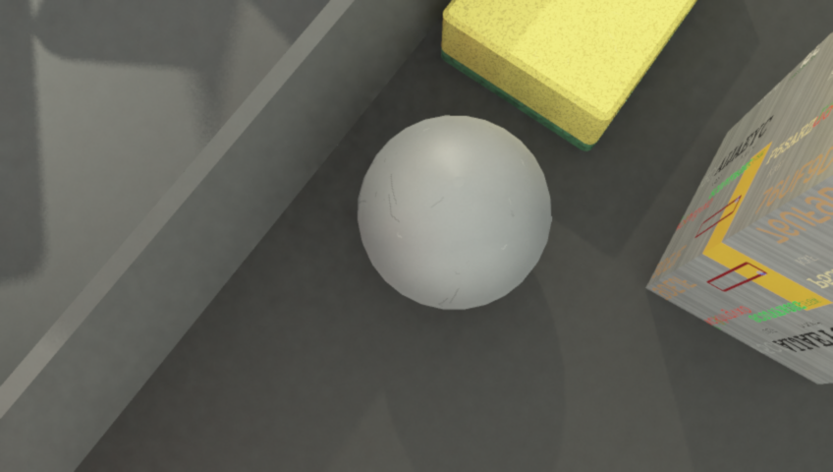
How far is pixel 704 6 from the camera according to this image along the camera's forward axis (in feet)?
1.01

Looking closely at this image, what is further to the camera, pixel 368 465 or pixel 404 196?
pixel 368 465

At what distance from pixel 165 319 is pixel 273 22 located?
0.437 feet

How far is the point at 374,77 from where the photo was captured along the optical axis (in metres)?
0.28

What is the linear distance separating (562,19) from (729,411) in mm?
158

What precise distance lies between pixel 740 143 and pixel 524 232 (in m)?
0.09

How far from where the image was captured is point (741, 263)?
21.1 cm

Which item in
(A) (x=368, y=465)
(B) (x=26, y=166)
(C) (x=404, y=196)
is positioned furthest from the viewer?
(B) (x=26, y=166)

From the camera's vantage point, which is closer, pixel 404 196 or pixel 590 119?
pixel 404 196

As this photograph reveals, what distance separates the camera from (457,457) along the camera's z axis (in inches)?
10.34

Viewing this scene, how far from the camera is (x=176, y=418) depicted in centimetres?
26.7

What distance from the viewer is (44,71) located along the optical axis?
29.9 centimetres

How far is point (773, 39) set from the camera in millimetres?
303

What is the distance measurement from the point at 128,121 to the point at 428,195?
14.6 centimetres

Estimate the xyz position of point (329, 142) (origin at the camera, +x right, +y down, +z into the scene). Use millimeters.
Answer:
(-34, -37, 283)

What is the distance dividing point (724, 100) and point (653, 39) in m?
0.05

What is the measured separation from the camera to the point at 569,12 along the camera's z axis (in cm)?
27.0

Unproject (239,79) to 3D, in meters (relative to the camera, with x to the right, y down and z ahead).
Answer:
(-0.073, -0.065, 0.298)

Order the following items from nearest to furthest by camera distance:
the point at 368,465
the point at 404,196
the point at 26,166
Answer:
1. the point at 404,196
2. the point at 368,465
3. the point at 26,166

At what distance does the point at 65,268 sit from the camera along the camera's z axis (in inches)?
10.96

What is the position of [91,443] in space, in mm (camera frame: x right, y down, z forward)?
(-118, 75, 262)

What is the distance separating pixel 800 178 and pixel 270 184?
167mm

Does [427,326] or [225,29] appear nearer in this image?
[427,326]
